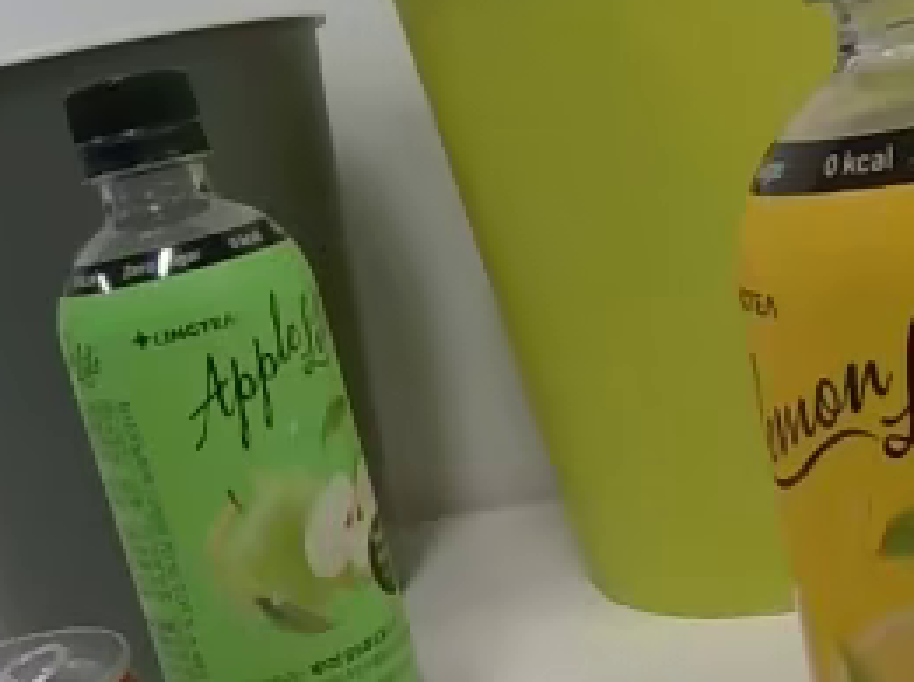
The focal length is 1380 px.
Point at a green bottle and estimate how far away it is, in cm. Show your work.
Location: (208, 382)
Edges: (117, 517), (360, 449)
Span in the image = sqrt((360 - 117)^2 + (517 - 449)^2) = 252 px
Actual span ≈ 6.0 cm
Depth = focal length * actual span / span in the image = 1380 * 6.0 / 252 = 32.9 cm
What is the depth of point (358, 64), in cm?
58.7
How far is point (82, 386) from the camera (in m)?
0.322
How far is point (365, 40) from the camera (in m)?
0.582
